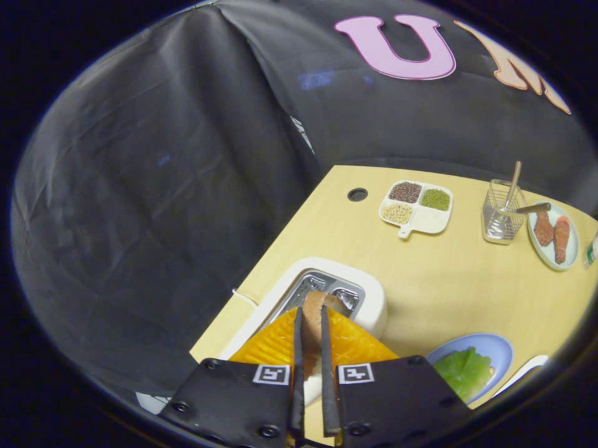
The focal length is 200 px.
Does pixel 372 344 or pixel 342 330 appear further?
pixel 342 330

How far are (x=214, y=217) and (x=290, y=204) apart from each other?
12.02 inches

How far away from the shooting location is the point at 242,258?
2.247 ft

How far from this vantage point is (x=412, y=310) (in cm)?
27.4

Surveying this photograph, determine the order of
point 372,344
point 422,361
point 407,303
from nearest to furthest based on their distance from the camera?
point 422,361
point 372,344
point 407,303

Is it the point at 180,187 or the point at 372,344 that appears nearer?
the point at 372,344

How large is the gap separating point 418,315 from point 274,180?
64.2cm

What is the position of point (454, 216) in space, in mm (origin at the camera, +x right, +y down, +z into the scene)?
(341, -23, 358)

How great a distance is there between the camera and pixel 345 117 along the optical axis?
58.1 centimetres

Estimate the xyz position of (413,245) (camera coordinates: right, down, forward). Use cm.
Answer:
(22.7, 4.8, 36.0)

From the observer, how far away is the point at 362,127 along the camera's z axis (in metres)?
0.583

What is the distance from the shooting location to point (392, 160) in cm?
62.4

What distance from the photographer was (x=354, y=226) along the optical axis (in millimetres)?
459

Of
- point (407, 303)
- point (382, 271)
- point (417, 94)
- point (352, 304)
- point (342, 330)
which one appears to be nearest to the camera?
point (342, 330)

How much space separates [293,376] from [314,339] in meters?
0.055

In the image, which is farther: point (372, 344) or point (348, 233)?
point (348, 233)

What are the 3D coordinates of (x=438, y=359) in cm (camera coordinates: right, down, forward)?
(20.1, 22.8, 17.9)

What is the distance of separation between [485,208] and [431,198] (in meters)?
0.138

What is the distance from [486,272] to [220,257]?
713mm

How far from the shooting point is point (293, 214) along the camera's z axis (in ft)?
2.644

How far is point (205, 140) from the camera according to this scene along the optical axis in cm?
51.7

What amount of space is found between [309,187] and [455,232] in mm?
608

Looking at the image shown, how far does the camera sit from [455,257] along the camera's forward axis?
0.299 m
